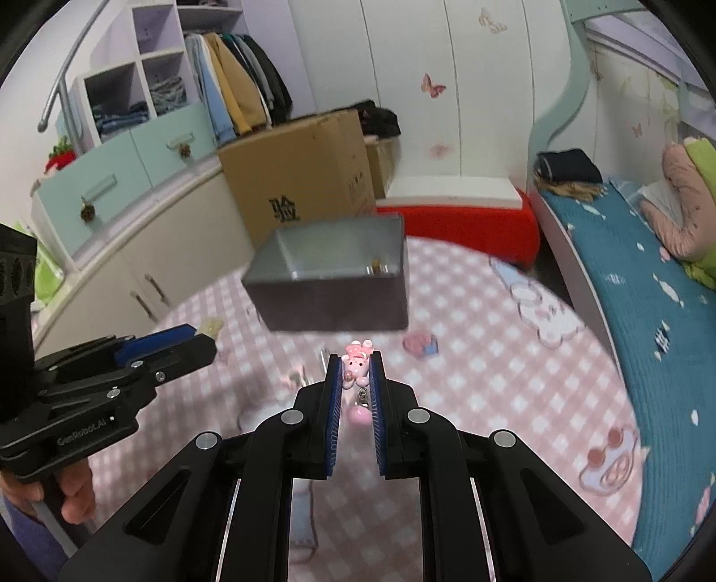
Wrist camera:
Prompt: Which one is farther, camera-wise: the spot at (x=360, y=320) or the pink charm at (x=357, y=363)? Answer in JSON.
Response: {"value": "spot at (x=360, y=320)"}

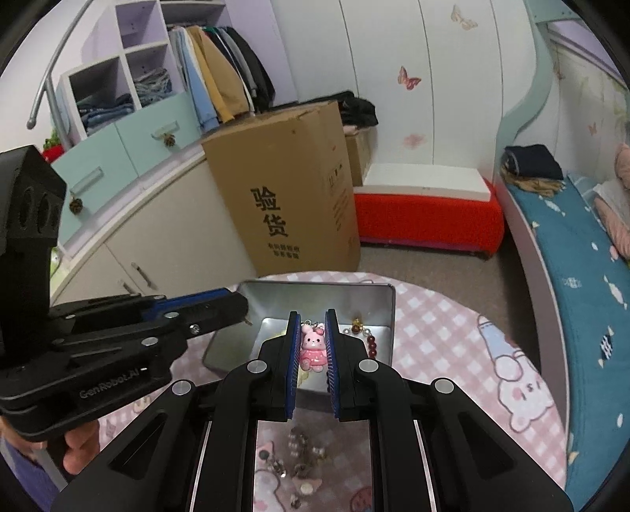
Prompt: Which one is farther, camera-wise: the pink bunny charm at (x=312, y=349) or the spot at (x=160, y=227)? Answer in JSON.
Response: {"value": "spot at (x=160, y=227)"}

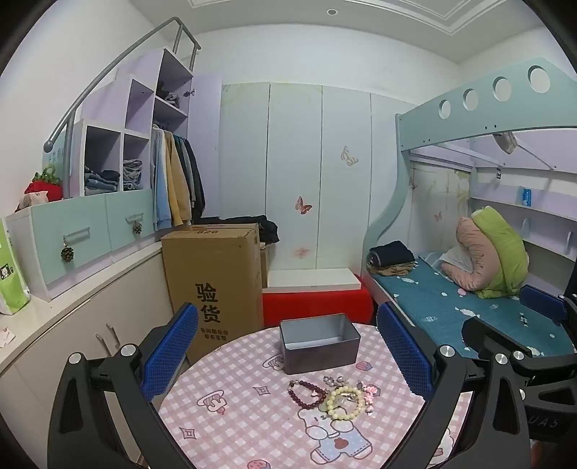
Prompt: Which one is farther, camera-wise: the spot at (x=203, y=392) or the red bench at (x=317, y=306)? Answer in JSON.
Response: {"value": "red bench at (x=317, y=306)"}

